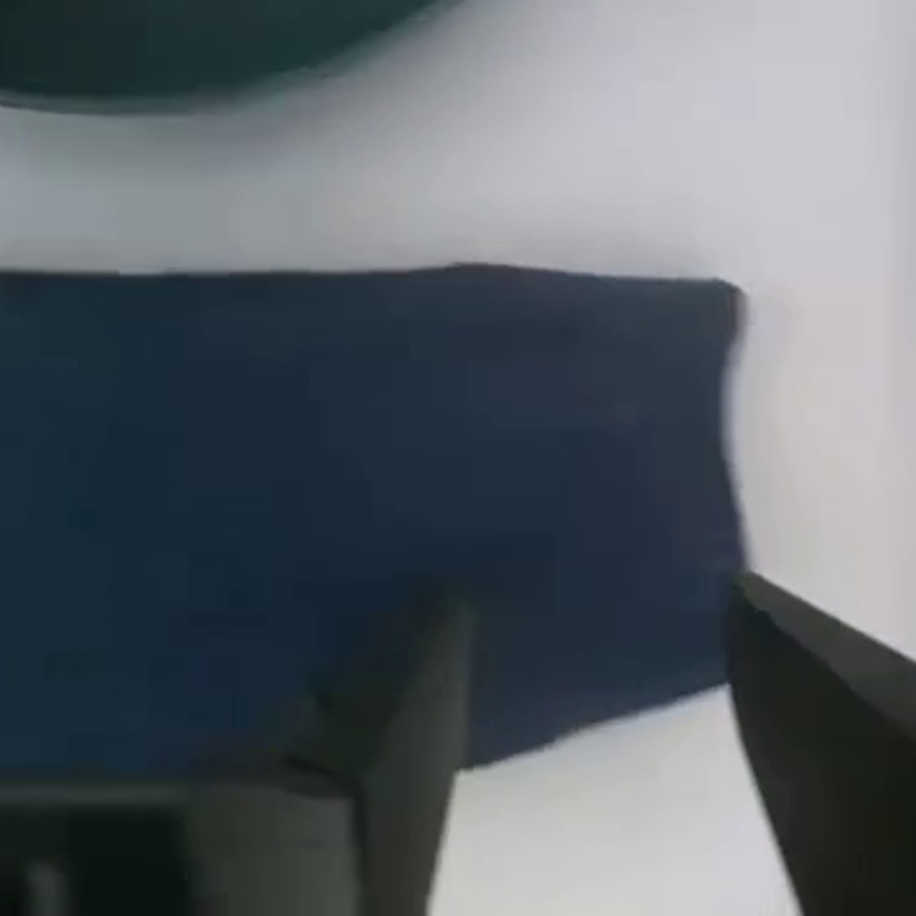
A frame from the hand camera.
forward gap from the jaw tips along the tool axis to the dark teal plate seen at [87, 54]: 0.063 m
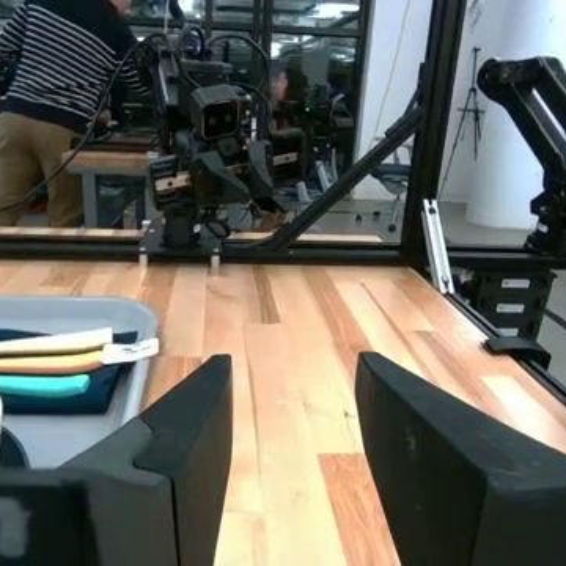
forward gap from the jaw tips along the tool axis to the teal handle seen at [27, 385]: 0.251 m
